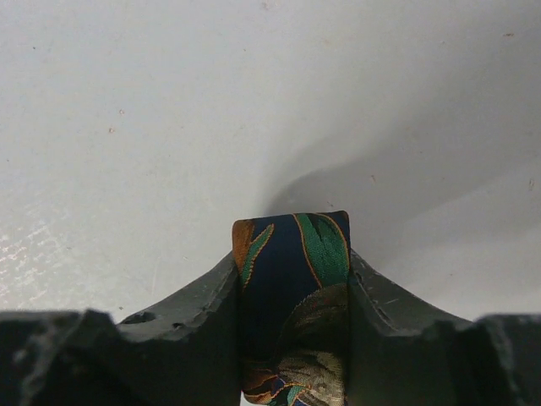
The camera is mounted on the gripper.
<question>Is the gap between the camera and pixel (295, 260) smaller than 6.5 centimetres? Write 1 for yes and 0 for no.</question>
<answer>0</answer>
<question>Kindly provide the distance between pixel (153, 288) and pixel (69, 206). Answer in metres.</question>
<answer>Approximately 0.048 metres.</answer>
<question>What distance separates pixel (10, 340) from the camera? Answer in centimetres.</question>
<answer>Approximately 3.4 centimetres.</answer>
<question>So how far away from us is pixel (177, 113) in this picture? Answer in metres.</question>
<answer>Approximately 0.140 metres.</answer>
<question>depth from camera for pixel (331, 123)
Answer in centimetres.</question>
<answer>Approximately 13.8 centimetres.</answer>
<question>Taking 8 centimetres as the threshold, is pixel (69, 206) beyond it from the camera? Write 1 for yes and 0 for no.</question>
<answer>1</answer>
